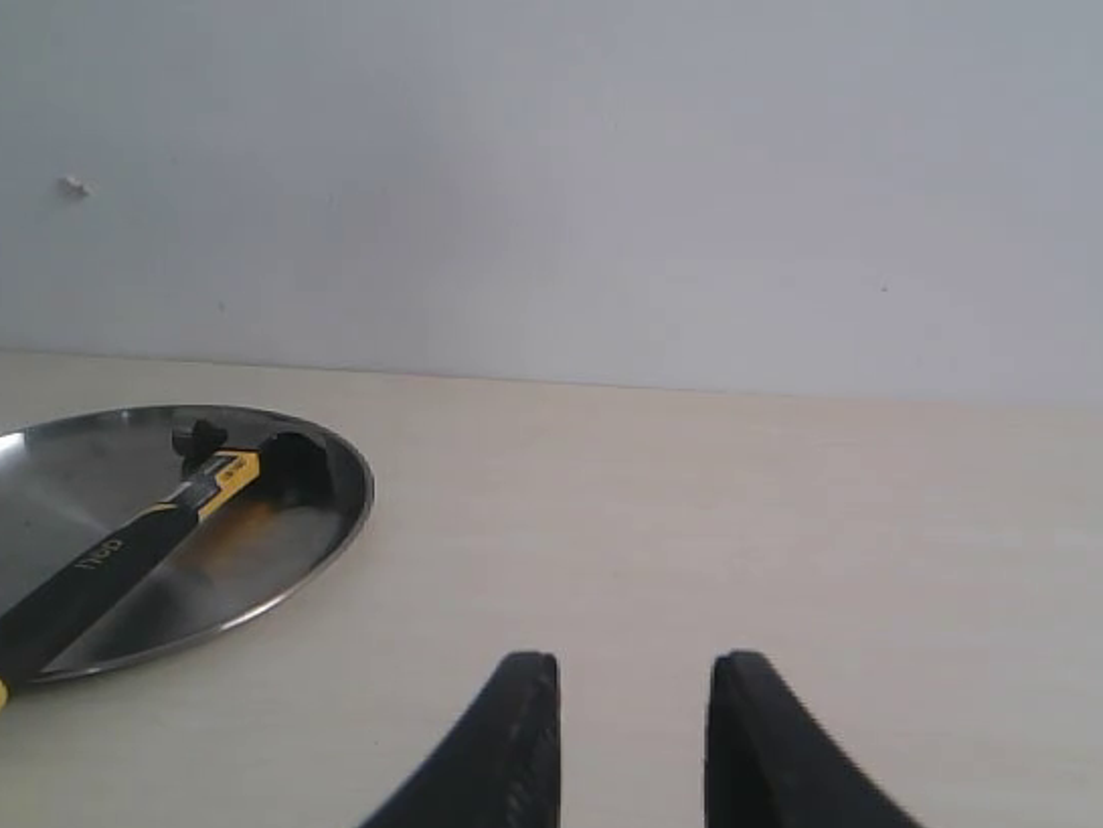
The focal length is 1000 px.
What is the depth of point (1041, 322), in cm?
64.2
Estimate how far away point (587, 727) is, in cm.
40.0
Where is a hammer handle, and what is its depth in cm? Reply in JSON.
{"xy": [37, 628], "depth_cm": 39.9}
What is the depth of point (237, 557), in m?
0.50
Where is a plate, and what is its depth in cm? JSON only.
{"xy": [69, 480], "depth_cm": 55.5}
